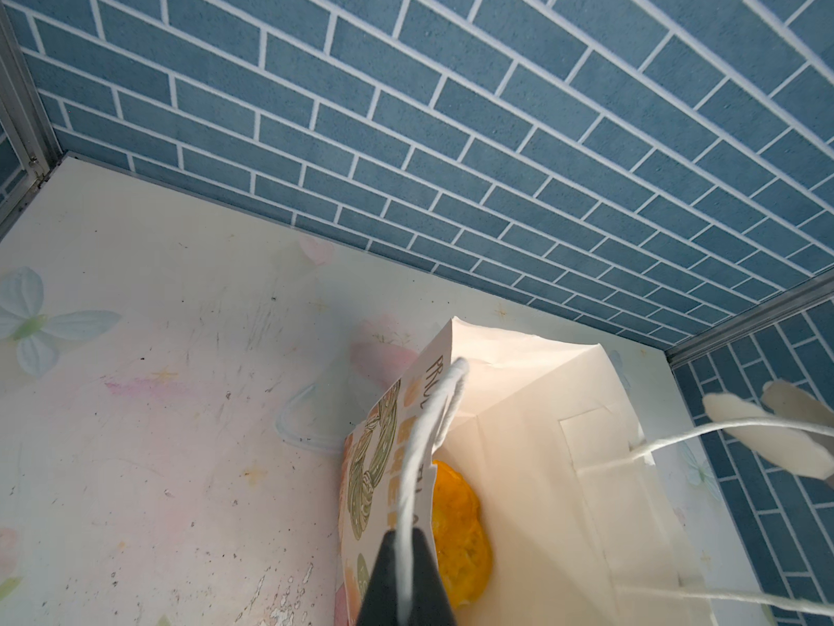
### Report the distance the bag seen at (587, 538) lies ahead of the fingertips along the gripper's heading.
approximately 7.7 centimetres

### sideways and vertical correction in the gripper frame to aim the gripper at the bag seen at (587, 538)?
right: 11.3 centimetres and down: 10.5 centimetres

